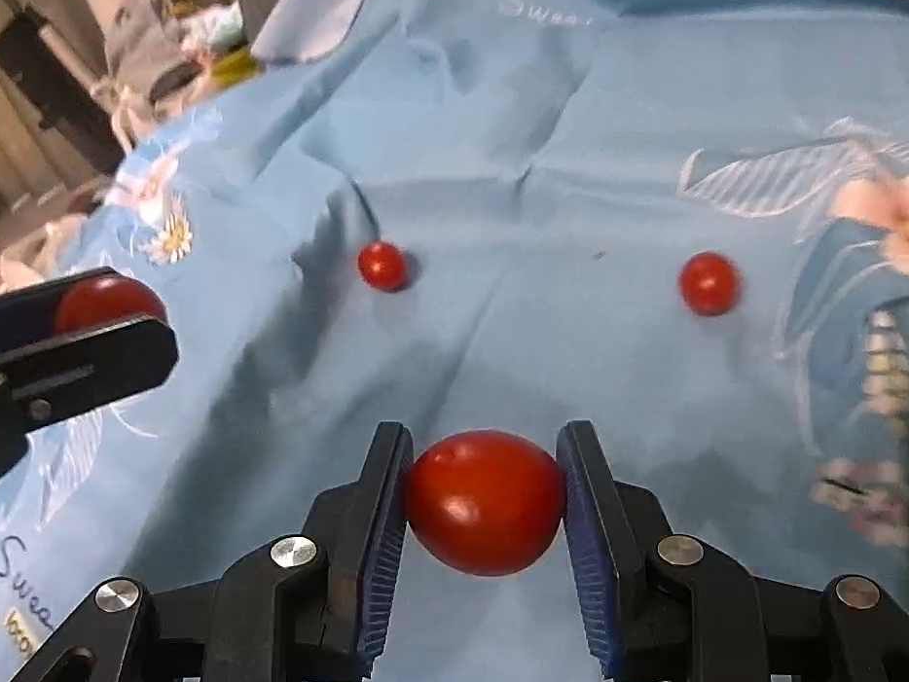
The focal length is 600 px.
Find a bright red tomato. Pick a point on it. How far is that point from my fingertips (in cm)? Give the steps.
Where the fingertips would meet: pixel (490, 448), depth ≈ 12.9 cm
Bright red tomato: pixel (708, 281), depth ≈ 24.7 cm
Forward = object depth − fingertip depth = 24.7 − 12.9 = 11.8 cm
Right of the fingertips ≈ 9.5 cm
Down from the fingertips ≈ -3.7 cm
Total distance = √(forward² + right² + down²) = √(11.8² + 9.5² + (-3.7)²) = 15.6 cm
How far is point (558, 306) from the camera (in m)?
0.28
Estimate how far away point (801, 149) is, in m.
0.27
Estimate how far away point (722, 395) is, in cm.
22.7
